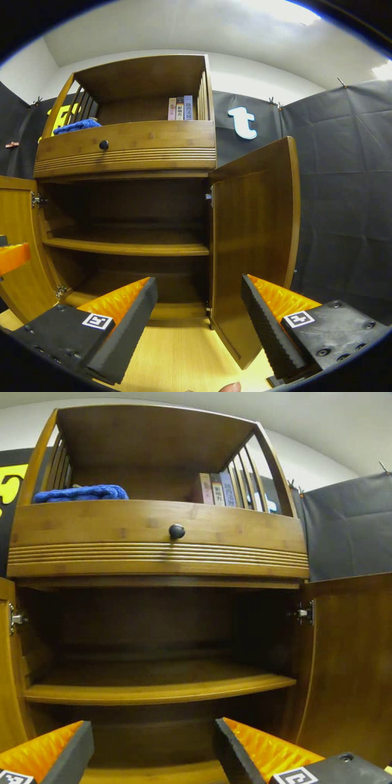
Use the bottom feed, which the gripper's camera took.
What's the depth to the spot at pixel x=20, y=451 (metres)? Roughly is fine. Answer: about 0.25 metres
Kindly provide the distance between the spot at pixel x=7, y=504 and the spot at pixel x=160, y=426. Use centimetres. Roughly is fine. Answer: about 23 centimetres
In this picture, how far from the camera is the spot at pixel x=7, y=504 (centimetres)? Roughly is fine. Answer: about 24 centimetres
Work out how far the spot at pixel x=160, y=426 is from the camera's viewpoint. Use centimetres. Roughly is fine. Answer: about 20 centimetres
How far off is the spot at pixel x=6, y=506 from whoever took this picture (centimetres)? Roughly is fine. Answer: about 24 centimetres
